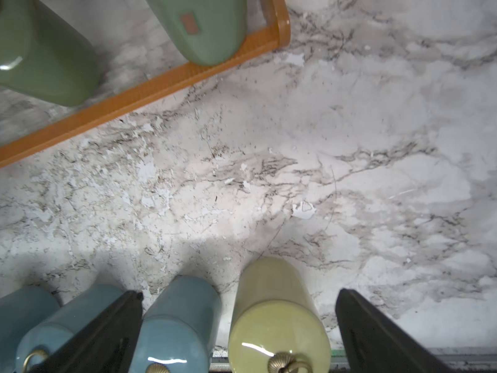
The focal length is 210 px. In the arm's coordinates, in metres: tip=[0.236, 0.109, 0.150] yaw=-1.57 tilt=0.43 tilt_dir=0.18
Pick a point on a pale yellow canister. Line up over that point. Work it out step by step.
Pale yellow canister: pixel (277, 337)
Going straight down, the gripper lands at: (245, 226)
Error right in the image: about 0.026 m
Error up in the image: about -0.055 m
Image right, in the arm's axes = (cos(yaw), sin(yaw)) = (cos(-1.57), sin(-1.57)) = (0.001, -1.000)
Image up, in the arm's axes = (-sin(yaw), cos(yaw)) = (1.000, 0.001)
Move = error right * image right + error up * image up = 0.026 * (0.001, -1.000) + (-0.055) * (1.000, 0.001) = (-0.055, -0.026) m
Target = tip + move = (0.236, 0.109) + (-0.055, -0.026) = (0.181, 0.083) m
Length of the move = sqrt((-0.055)^2 + (-0.026)^2) = 0.061 m
Lined up before moving (within 0.02 m)? 0.061 >= 0.02, so no
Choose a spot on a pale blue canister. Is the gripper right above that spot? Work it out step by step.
Pale blue canister: pixel (55, 330)
Going straight down, the gripper lands at: (245, 226)
Error right in the image: about -0.167 m
Error up in the image: about -0.075 m
Image right, in the arm's axes = (cos(yaw), sin(yaw)) = (cos(-1.57), sin(-1.57)) = (0.001, -1.000)
Image up, in the arm's axes = (-sin(yaw), cos(yaw)) = (1.000, 0.001)
Move = error right * image right + error up * image up = -0.167 * (0.001, -1.000) + (-0.075) * (1.000, 0.001) = (-0.075, 0.167) m
Target = tip + move = (0.236, 0.109) + (-0.075, 0.167) = (0.161, 0.276) m
Length of the move = sqrt((-0.075)^2 + 0.167^2) = 0.183 m
Lined up (within 0.02 m)? 0.183 >= 0.02, so no
